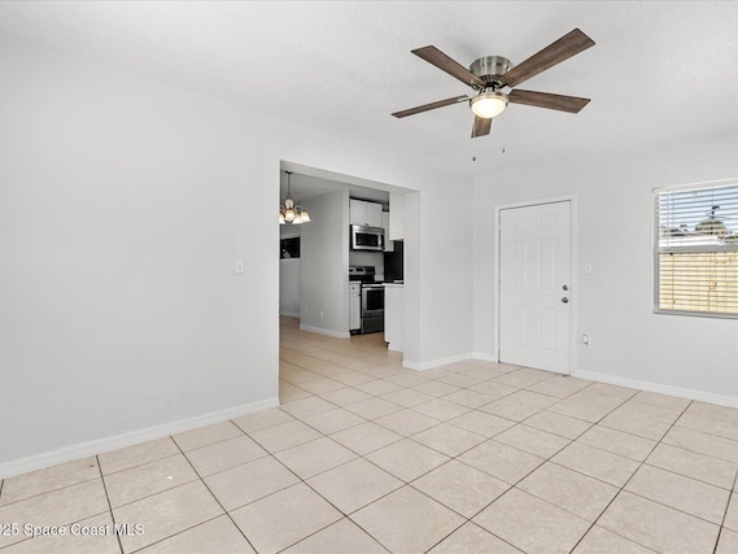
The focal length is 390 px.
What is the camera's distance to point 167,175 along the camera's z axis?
277cm

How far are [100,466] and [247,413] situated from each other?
3.26ft

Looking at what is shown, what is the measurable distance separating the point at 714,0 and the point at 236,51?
240 cm

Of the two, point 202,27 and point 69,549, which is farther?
point 202,27

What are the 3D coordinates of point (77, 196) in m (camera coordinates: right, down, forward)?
(-1.75, -0.48, 2.44)

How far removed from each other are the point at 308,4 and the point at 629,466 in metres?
3.04

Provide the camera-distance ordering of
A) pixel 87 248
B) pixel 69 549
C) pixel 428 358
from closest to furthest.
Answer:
pixel 69 549, pixel 87 248, pixel 428 358

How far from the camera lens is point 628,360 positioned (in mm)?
3820

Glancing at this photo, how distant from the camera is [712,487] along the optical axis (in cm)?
201

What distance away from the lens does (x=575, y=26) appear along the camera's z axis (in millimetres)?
1921

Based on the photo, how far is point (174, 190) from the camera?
2792 mm

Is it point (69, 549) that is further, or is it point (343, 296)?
point (343, 296)

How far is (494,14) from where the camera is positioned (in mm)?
1874

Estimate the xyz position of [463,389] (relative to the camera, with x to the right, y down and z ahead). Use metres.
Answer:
(0.92, 1.09, 3.75)

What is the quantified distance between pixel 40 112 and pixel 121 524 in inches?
89.0

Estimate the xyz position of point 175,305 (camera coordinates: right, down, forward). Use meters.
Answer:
(-1.34, 0.20, 2.80)

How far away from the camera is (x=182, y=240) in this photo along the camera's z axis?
2.82 meters

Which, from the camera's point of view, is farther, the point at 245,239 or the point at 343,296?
the point at 343,296

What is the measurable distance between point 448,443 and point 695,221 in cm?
306

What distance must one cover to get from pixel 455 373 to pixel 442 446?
1905 millimetres

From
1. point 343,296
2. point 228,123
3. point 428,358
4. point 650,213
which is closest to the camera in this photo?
point 228,123

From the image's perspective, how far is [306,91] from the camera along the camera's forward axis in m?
2.74

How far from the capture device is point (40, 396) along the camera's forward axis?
7.70 ft
